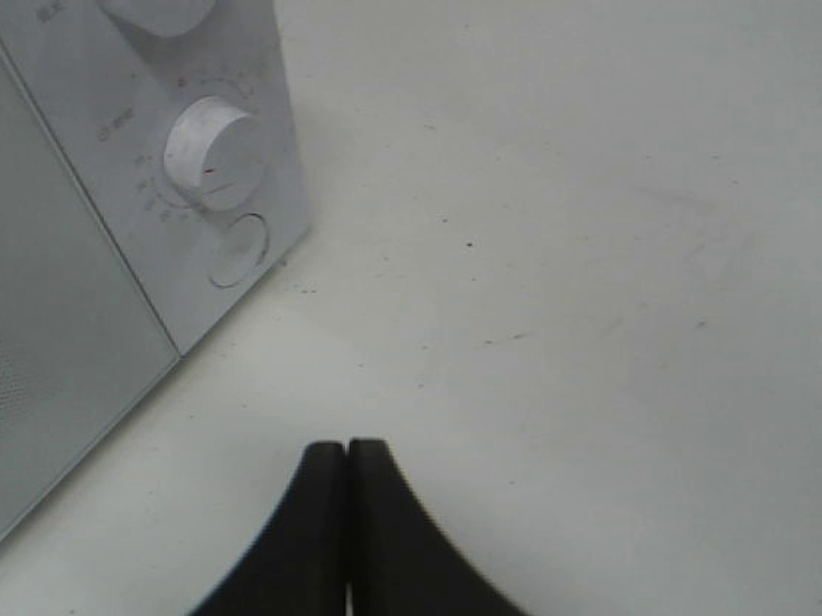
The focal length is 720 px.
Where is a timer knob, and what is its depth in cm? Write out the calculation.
Pixel: (215, 147)
Endpoints: (193, 201), (239, 108)
Size in pixels = √((239 − 193)² + (201 − 108)²) = 104 px
True size ≈ 4.0 cm
Depth = focal length × true size / size in pixels = 720 × 4.0 / 104 = 27.7 cm
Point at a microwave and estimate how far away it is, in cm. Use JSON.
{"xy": [95, 189], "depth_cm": 25.2}
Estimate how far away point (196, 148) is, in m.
0.269
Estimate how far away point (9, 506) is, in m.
0.293
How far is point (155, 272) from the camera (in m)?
0.299
